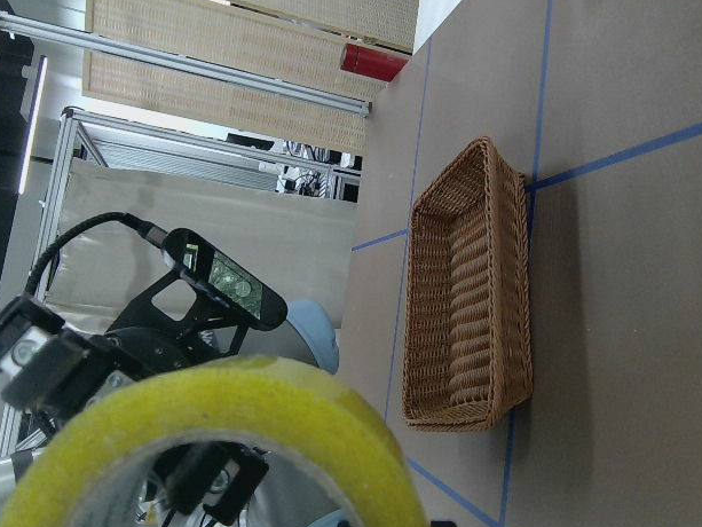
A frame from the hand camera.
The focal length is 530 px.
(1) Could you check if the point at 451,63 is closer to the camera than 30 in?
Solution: No
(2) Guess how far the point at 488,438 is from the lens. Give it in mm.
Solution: I'd estimate 653 mm.
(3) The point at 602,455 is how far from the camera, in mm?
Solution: Somewhere near 473 mm.
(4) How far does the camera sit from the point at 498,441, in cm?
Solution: I'd say 63.0 cm.
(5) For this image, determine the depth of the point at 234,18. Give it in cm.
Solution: It's about 174.8 cm away.
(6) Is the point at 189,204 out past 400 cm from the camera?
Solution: No
